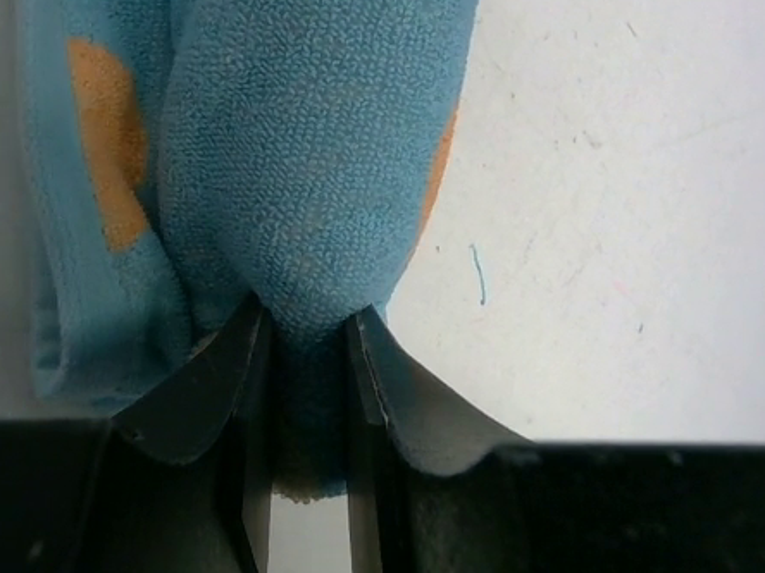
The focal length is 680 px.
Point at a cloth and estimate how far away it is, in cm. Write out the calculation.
Pixel: (245, 4)
Edges: (26, 152), (447, 152)
Apparent size = 447 − 26 = 421 px
Actual size ≈ 7.9 cm
Distance = focal length × actual size ÷ apparent size = 680 × 7.9 ÷ 421 = 12.8 cm
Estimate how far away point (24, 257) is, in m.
0.15
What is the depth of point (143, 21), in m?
0.14
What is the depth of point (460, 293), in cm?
24.2
